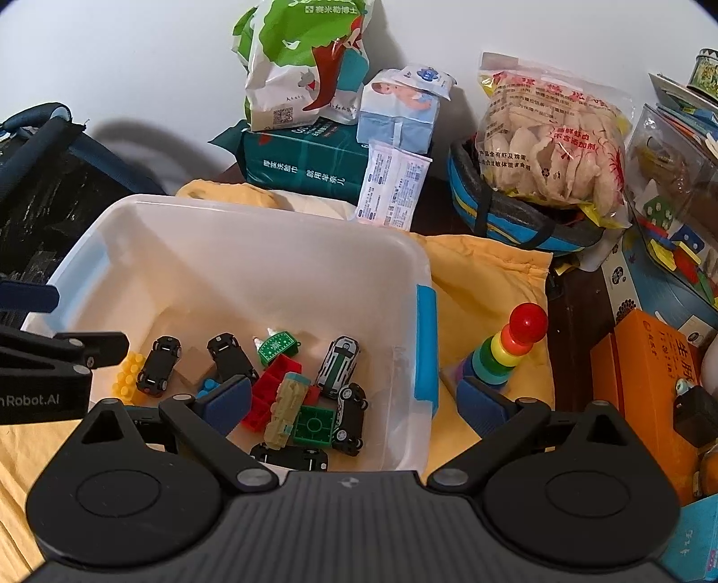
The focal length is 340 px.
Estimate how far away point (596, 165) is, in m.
0.304
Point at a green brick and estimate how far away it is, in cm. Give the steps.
Position in the image: (313, 425)
Opposite edges: (295, 423), (334, 430)
Size in the image = sqrt((334 - 295)**2 + (430 - 423)**2) = 40 px
True size ~ 3.2 cm
Distance from the camera = focal length * true size / size in the image = 340 * 3.2 / 40 = 27.2 cm
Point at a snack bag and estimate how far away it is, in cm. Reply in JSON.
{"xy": [552, 139], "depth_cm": 32.6}
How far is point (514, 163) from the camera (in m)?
0.353
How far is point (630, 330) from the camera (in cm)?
29.5
